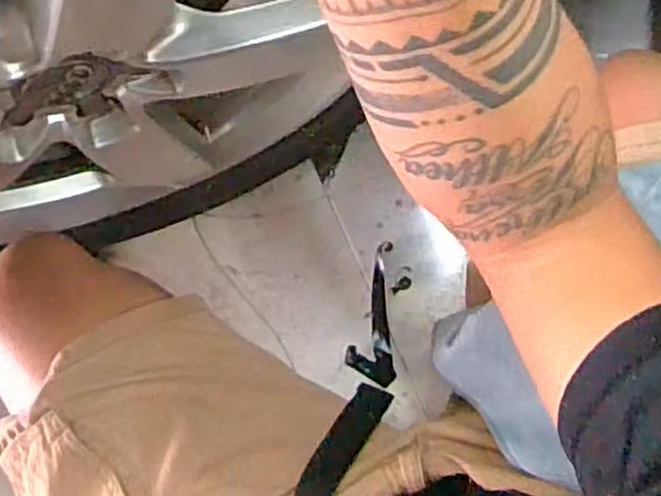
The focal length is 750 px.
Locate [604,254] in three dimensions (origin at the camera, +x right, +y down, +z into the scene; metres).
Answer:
(0.103, 0.002, 0.280)

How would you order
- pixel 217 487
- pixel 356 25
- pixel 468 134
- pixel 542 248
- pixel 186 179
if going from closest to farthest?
pixel 356 25
pixel 468 134
pixel 542 248
pixel 217 487
pixel 186 179

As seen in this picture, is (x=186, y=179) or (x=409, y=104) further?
(x=186, y=179)

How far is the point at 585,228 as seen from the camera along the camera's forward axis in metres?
0.287

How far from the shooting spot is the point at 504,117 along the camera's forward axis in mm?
250

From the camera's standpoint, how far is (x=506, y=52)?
23.2 centimetres

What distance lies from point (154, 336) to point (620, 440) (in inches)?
15.17

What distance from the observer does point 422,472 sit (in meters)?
0.504

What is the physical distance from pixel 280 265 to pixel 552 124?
0.621 m

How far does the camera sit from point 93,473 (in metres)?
0.523

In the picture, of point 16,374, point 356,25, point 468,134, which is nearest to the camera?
point 356,25

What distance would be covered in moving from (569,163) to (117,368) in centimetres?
37.5

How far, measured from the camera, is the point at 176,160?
757 millimetres

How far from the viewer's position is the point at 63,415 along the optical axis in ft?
1.718

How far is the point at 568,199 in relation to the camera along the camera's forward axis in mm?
280

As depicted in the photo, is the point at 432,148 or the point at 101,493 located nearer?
the point at 432,148

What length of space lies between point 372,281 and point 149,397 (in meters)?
0.377

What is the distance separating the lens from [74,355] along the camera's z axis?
54.7 centimetres

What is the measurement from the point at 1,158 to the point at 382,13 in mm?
439

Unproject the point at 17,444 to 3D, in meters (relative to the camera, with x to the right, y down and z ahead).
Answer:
(-0.221, 0.139, 0.539)

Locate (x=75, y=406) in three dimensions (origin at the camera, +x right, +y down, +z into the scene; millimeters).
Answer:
(-176, 110, 525)

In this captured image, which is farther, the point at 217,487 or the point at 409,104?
the point at 217,487

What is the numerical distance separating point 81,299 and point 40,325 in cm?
3.7
